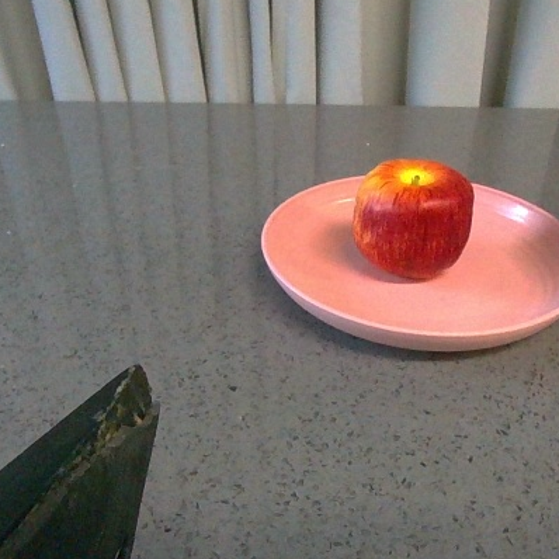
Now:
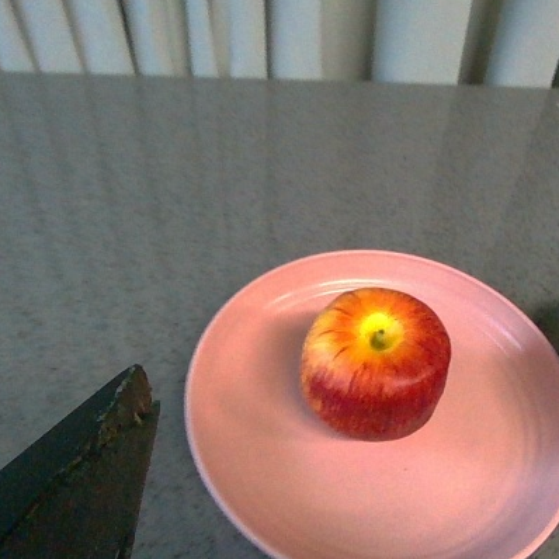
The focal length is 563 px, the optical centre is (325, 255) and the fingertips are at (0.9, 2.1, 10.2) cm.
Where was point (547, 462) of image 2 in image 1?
out of view
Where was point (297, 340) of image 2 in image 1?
[347, 231]
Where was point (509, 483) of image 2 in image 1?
[531, 309]
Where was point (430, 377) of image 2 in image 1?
[457, 203]
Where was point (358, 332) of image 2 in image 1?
[399, 176]
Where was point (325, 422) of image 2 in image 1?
[374, 258]
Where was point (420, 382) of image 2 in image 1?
[449, 205]
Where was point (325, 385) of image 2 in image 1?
[373, 210]
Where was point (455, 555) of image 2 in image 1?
[489, 341]
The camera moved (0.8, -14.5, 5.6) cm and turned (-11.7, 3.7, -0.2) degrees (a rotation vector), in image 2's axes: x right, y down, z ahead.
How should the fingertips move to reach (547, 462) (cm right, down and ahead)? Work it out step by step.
Match in image 1: out of view, so can't triangulate
Depth by eye ≈ 26.8 cm
Right of the camera = (x - centre x) * depth / focal length = (547 - 325) * 26.8 / 563 = 10.6 cm
Down from the camera = (y - centre y) * depth / focal length = (462 - 255) * 26.8 / 563 = 9.9 cm
Offset = (right, down, depth) - fingertips = (10.6, 9.9, 26.8) - (0.9, 2.1, 10.2) = (9.7, 7.8, 16.6) cm
Between the fingers? no
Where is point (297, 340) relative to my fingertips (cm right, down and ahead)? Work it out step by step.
Match in image 1: (347, 231)
Lens distortion: small
Corrected for the turn = (347, 231) rotated by (11.7, -3.7, 0.2) degrees = (311, 113)
Shift in y = 113 - 340 = -227 px
Pixels from centre = 113 - 255 = -142 px
Depth = (focal length * move down - pixels from centre * move ahead) / shift = (563 * (-14.5) - (-142) * 5.6) / (-227) = (-8163.5 - (-795.2)) / (-227) = -7368.3 / (-227) = 32.5 cm
Right of the camera = (x - centre x) * depth / focal length = (297 - 325) * 32.5 / 563 = -1.6 cm
Down from the camera = (y - centre y) * depth / focal length = (340 - 255) * 32.5 / 563 = 4.9 cm
Offset = (right, down, depth) - fingertips = (-1.6, 4.9, 32.5) - (0.9, 2.1, 10.2) = (-2.5, 2.8, 22.3) cm
Between the fingers? no
